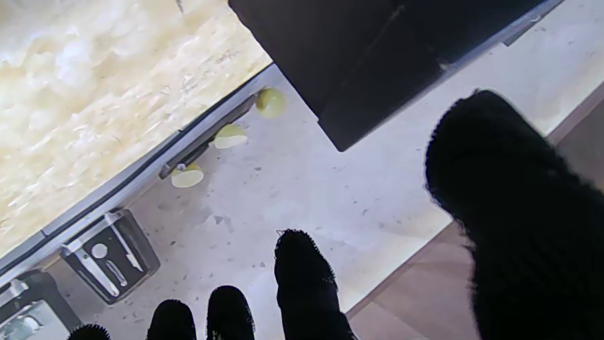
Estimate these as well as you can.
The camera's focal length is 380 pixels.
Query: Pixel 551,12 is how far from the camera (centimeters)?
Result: Its depth is about 65.6 centimeters.
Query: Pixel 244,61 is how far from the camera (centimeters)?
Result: Its depth is about 44.5 centimeters.
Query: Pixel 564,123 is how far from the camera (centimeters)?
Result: Its depth is about 59.0 centimeters.
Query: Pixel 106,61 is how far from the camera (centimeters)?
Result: Its depth is about 25.5 centimeters.
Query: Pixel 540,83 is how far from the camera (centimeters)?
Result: Its depth is about 60.9 centimeters.
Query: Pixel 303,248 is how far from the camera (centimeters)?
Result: Its depth is about 14.0 centimeters.
